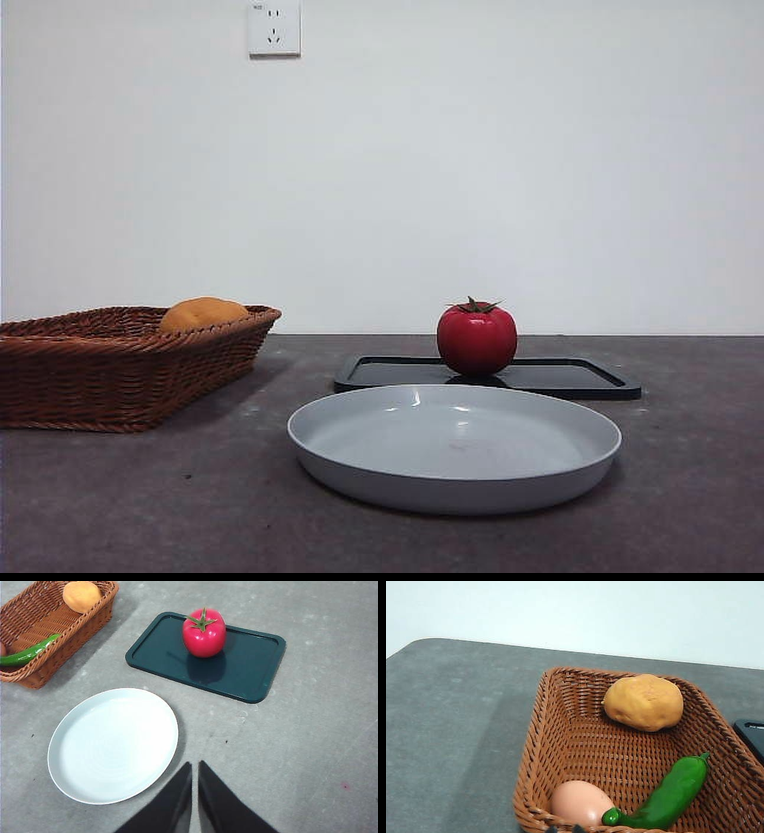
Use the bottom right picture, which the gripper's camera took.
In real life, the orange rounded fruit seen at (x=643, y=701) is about 91 millimeters long.
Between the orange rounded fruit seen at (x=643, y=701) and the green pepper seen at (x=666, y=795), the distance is 138 millimeters.
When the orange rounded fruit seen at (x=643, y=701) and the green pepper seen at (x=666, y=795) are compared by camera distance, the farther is the orange rounded fruit.
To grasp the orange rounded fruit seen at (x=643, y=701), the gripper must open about 65 millimeters.
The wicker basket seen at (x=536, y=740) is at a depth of 282 millimeters.
